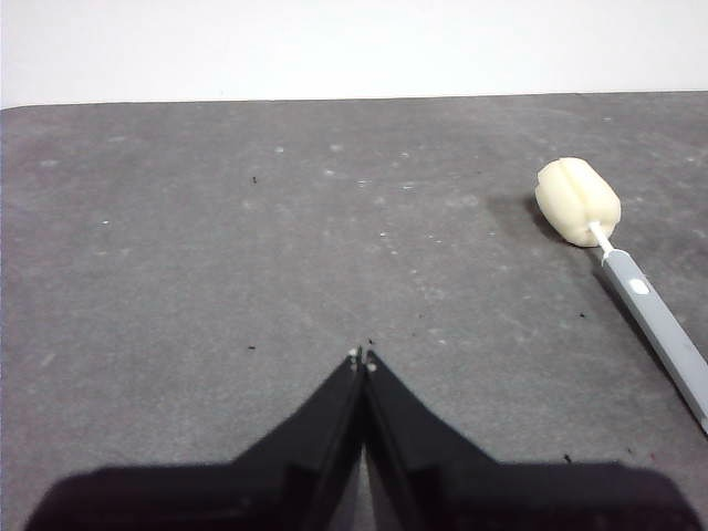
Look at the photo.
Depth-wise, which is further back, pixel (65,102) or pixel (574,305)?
pixel (65,102)

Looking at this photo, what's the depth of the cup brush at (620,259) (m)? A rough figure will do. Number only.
0.36

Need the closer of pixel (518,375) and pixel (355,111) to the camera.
pixel (518,375)

